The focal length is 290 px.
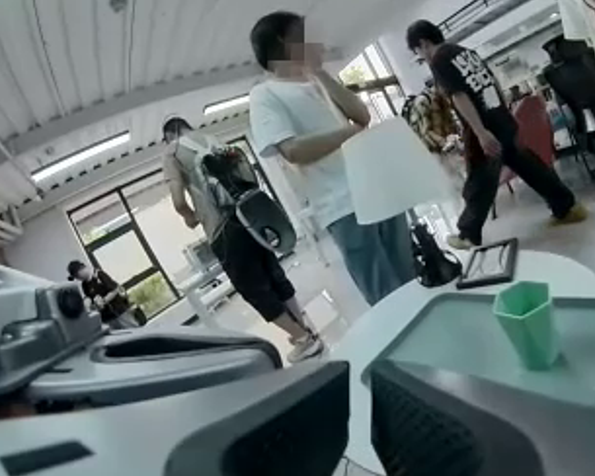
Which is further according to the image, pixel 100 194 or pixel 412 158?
pixel 100 194

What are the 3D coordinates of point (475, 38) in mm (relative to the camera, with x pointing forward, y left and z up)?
(2780, -2145, 2531)

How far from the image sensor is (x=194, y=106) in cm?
392.2

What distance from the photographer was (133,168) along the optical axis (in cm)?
459.4

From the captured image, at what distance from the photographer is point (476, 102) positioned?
1400mm

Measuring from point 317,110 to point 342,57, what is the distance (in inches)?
155.81

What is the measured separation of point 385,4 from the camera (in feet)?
10.213

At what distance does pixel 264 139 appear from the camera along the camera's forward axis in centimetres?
94.0

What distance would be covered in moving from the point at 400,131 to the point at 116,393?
0.547 metres

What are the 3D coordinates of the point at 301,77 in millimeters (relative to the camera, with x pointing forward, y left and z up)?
(1010, 1, 596)

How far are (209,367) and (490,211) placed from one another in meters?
2.794

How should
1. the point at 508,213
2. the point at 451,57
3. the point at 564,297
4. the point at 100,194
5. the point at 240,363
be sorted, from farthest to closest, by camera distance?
the point at 100,194
the point at 508,213
the point at 451,57
the point at 564,297
the point at 240,363

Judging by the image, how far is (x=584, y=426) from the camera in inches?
1.63

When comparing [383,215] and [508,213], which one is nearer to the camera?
[383,215]

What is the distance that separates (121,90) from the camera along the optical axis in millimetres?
2871

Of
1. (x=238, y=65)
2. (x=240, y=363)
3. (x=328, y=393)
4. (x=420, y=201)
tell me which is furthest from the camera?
(x=238, y=65)

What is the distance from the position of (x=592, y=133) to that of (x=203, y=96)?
4233mm

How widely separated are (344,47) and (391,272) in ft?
14.177

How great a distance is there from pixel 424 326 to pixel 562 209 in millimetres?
1856

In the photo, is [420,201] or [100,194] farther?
[100,194]

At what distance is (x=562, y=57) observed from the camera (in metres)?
1.144

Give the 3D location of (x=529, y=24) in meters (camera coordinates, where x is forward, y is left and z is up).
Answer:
(2.062, -2.394, 2.304)

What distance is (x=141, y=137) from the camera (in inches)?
165.38
